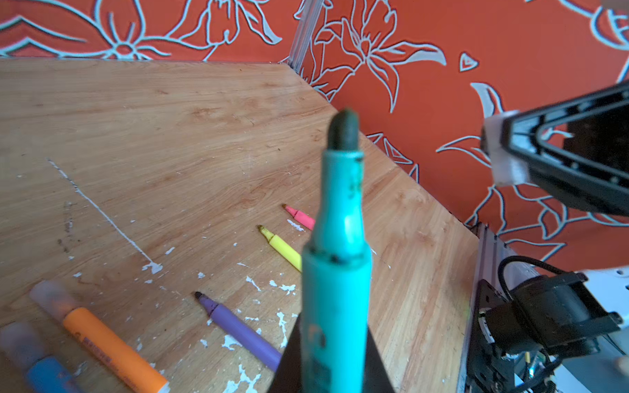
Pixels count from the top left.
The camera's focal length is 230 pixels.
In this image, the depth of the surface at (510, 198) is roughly 55.1 cm.
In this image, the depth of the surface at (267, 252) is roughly 31.1 cm.
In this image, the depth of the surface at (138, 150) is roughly 32.7 cm.
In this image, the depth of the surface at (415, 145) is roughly 64.3 cm.
